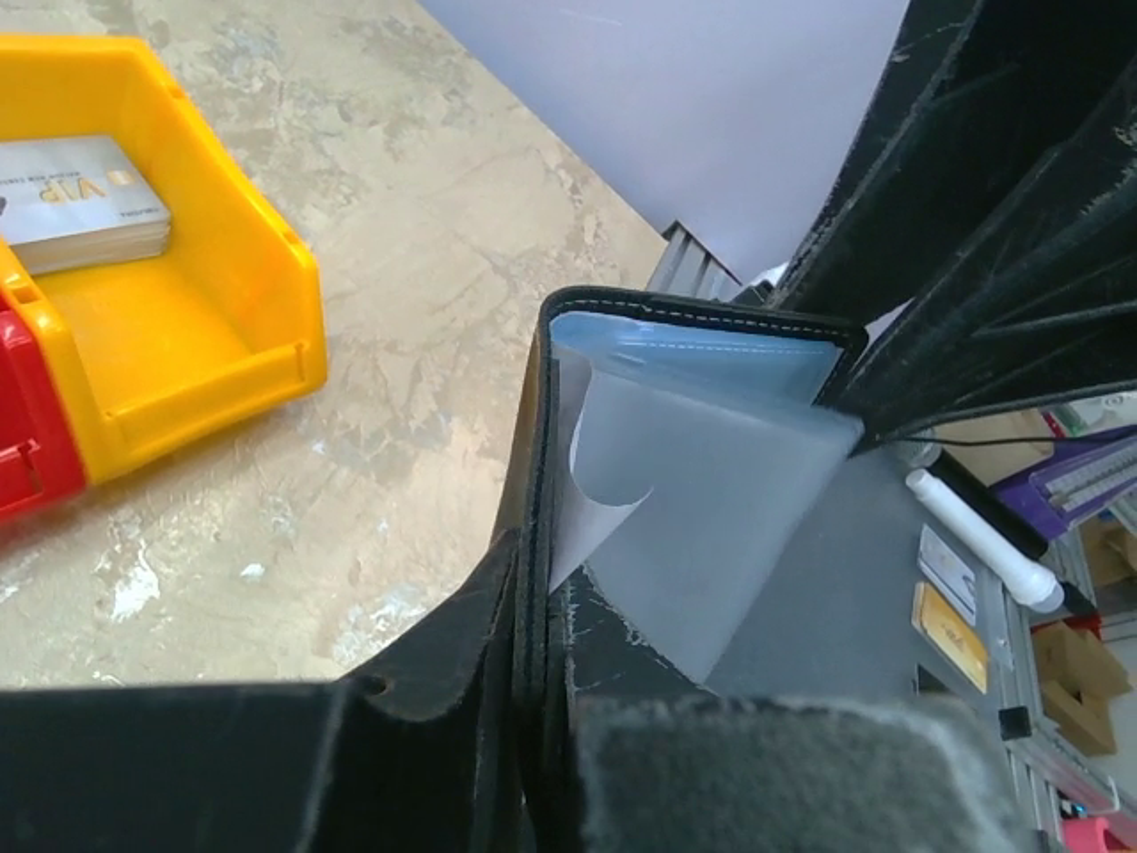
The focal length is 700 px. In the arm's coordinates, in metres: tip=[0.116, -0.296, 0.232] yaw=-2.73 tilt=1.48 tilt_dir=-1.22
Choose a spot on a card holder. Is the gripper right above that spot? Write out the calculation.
Card holder: pixel (711, 480)
Going straight down, the gripper lands at: (541, 546)
Gap right in the picture ≈ 0.021 m
Gap up in the picture ≈ 0.007 m
Picture right, in the arm's axes = (cos(yaw), sin(yaw)) = (cos(-2.73), sin(-2.73)) = (-0.916, -0.400)
Picture up, in the arm's axes = (-sin(yaw), cos(yaw)) = (0.400, -0.916)
Move = gap right × picture right + gap up × picture up = 0.021 × (-0.916, -0.400) + 0.007 × (0.400, -0.916) = (-0.016, -0.015) m
Target = tip + move = (0.116, -0.296) + (-0.016, -0.015) = (0.100, -0.311) m
Distance to move = √((-0.016)² + (-0.015)²) = 0.022 m
Lined up (within 0.02 m)? 0.022 ≥ 0.02, so no
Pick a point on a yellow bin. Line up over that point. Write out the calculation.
Yellow bin: pixel (196, 338)
Going straight down, the gripper lands at: (541, 546)
Gap right in the picture ≈ -0.083 m
Gap up in the picture ≈ 0.182 m
Picture right, in the arm's axes = (cos(yaw), sin(yaw)) = (cos(-2.73), sin(-2.73)) = (-0.916, -0.400)
Picture up, in the arm's axes = (-sin(yaw), cos(yaw)) = (0.400, -0.916)
Move = gap right × picture right + gap up × picture up = -0.083 × (-0.916, -0.400) + 0.182 × (0.400, -0.916) = (0.149, -0.134) m
Target = tip + move = (0.116, -0.296) + (0.149, -0.134) = (0.265, -0.430) m
Distance to move = √(0.149² + (-0.134)²) = 0.200 m
Lined up already (within 0.02 m)? 0.200 ≥ 0.02, so no
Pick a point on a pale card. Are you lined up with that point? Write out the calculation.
Pale card: pixel (80, 199)
Going straight down, the gripper lands at: (541, 546)
Gap right in the picture ≈ -0.150 m
Gap up in the picture ≈ 0.215 m
Picture right, in the arm's axes = (cos(yaw), sin(yaw)) = (cos(-2.73), sin(-2.73)) = (-0.916, -0.400)
Picture up, in the arm's axes = (-sin(yaw), cos(yaw)) = (0.400, -0.916)
Move = gap right × picture right + gap up × picture up = -0.150 × (-0.916, -0.400) + 0.215 × (0.400, -0.916) = (0.223, -0.137) m
Target = tip + move = (0.116, -0.296) + (0.223, -0.137) = (0.339, -0.433) m
Distance to move = √(0.223² + (-0.137)²) = 0.262 m
Lined up (within 0.02 m)? 0.262 ≥ 0.02, so no
